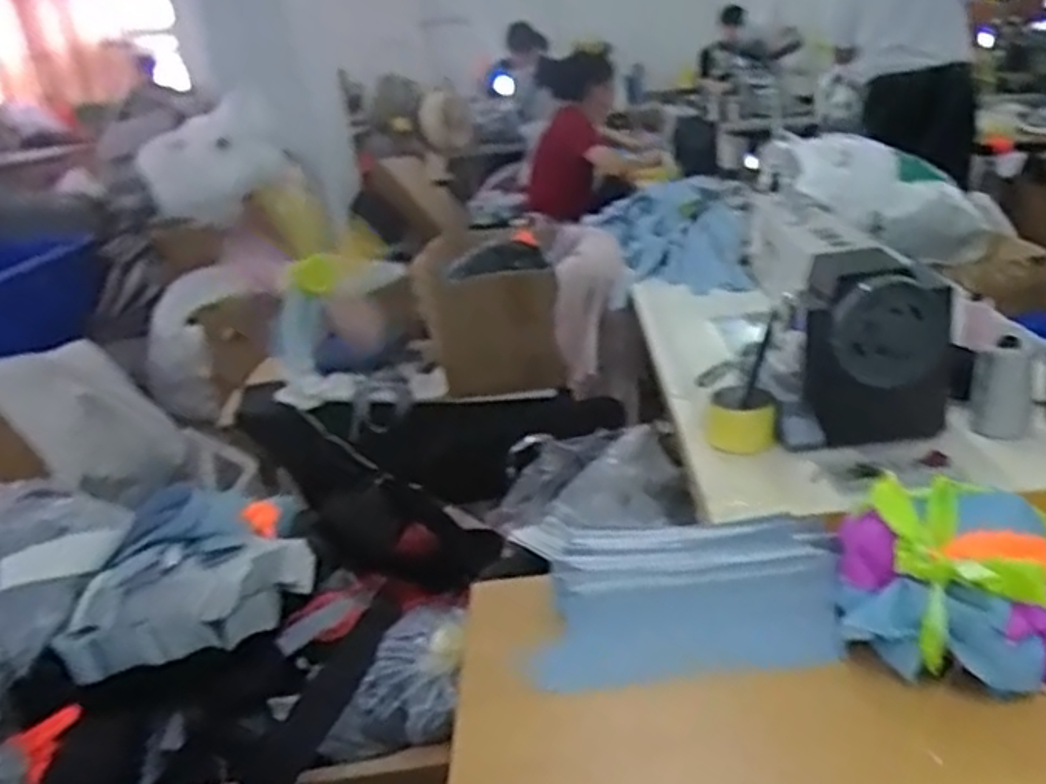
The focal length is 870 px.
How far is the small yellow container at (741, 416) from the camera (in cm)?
105.5
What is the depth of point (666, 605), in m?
0.757
